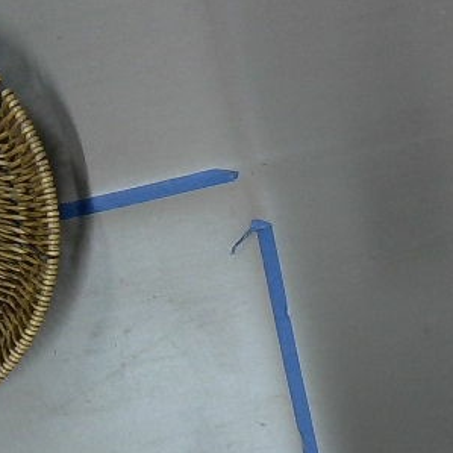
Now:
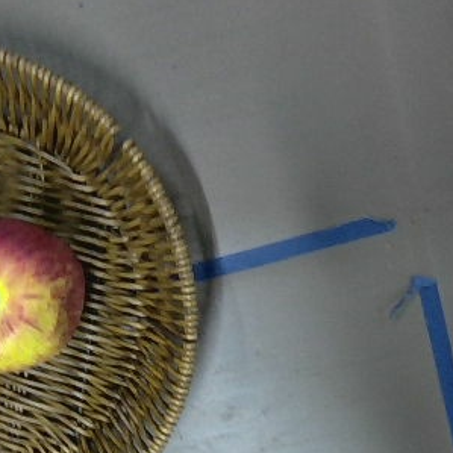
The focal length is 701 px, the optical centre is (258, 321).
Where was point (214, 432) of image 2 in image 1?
[82, 348]
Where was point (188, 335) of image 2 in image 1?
[51, 252]
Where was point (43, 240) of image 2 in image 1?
out of view
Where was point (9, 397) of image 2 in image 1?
out of view
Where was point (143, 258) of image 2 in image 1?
[24, 192]
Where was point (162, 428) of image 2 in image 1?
[27, 330]
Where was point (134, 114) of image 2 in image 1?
[25, 76]
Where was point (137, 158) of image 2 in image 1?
[13, 103]
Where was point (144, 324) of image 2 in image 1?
[24, 250]
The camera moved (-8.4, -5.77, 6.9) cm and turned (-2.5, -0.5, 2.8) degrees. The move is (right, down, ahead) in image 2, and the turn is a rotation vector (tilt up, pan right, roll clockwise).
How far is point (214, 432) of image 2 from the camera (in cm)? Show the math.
Same point in image 1: (82, 348)
Lens distortion: small
With the camera's turn undone = (82, 348) rotated by (2.5, 0.5, -2.8) degrees = (89, 326)
Parallax in x = 89 - 214 = -125 px
Pixels from centre = 89 - 258 = -169 px
Depth = (focal length * move right - pixels from centre * move ahead) / parallax = (701 * (-8.4) - (-169) * 6.9) / (-125) = (-5888.4 - (-1166.1)) / (-125) = -4722.3 / (-125) = 37.8 cm
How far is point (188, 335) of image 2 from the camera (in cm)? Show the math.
Same point in image 1: (51, 252)
Lens distortion: small
With the camera's turn undone = (51, 252) rotated by (2.5, 0.5, -2.8) degrees = (53, 231)
Parallax in x = 53 - 188 = -135 px
Pixels from centre = 53 - 258 = -205 px
Depth = (focal length * move right - pixels from centre * move ahead) / parallax = (701 * (-8.4) - (-205) * 6.9) / (-135) = (-5888.4 - (-1414.5)) / (-135) = -4473.9 / (-135) = 33.1 cm
